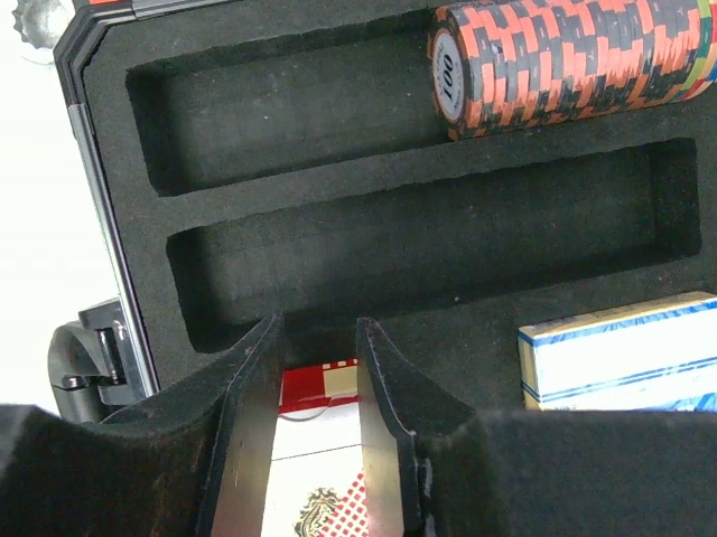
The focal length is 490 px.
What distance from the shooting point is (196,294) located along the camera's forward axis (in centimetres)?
16.5

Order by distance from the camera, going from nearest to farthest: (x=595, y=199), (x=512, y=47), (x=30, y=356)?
(x=512, y=47) < (x=595, y=199) < (x=30, y=356)

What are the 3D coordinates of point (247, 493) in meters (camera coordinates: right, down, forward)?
(-0.021, 0.043, 0.092)

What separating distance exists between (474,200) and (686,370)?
8.9 cm

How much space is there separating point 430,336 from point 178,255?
8.7 cm

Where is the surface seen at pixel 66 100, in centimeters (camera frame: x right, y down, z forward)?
(-8.7, -5.0, 13.9)

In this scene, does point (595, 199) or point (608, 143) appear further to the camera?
point (595, 199)

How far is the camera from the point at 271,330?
0.421 ft

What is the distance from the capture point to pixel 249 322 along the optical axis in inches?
6.92

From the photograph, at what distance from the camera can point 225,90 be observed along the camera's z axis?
16.4 cm

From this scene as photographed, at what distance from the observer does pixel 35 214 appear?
193mm

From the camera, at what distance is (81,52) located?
13.7 cm

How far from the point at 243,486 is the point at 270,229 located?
0.330ft

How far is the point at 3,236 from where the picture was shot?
194 mm

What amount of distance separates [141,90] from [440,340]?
125 millimetres

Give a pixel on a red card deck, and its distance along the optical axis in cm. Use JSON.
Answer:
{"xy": [325, 458], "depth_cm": 15.3}

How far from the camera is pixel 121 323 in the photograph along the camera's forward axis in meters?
0.15

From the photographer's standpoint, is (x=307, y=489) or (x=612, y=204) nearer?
(x=307, y=489)
